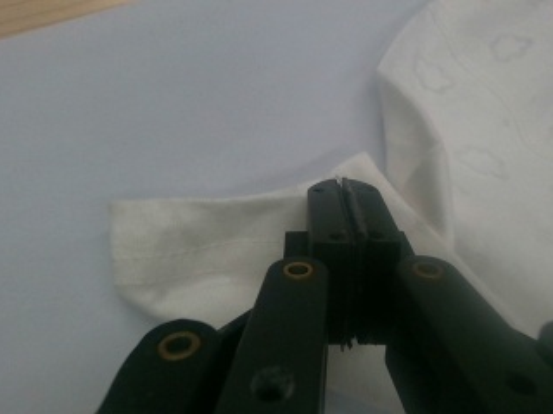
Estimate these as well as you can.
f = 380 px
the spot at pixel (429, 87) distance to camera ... 14.0 cm
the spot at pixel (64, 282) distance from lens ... 10.5 cm
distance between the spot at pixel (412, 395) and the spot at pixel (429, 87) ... 11.4 cm
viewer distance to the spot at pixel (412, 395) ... 6.7 cm
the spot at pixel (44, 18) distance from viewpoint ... 15.2 cm
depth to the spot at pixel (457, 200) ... 11.1 cm
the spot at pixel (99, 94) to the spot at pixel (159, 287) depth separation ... 3.4 cm
